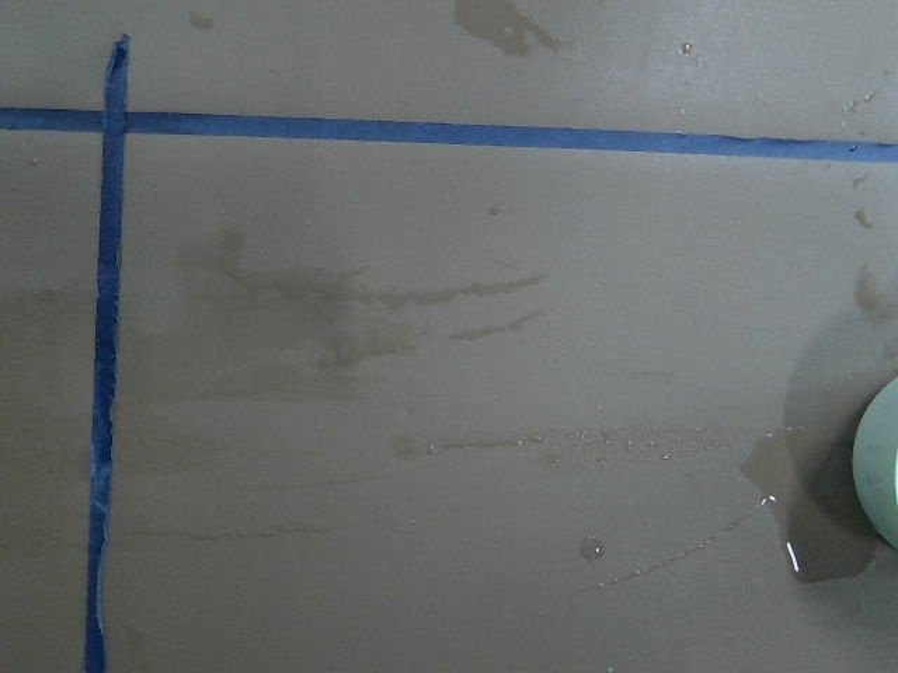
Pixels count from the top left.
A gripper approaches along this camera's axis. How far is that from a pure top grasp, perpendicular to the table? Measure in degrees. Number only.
4

